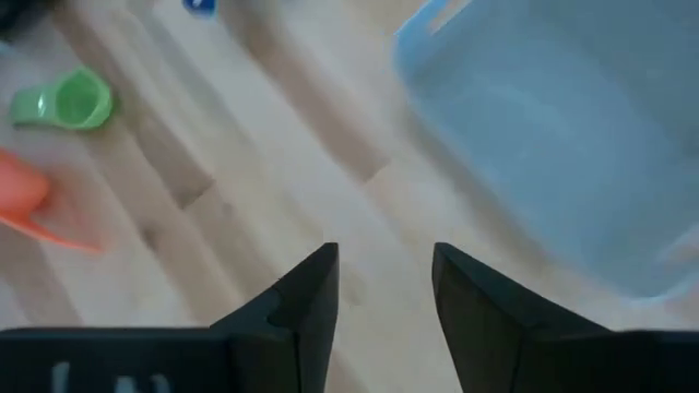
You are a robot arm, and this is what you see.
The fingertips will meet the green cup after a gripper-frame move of 26.9 centimeters left, 2.5 centimeters up and 23.4 centimeters forward.
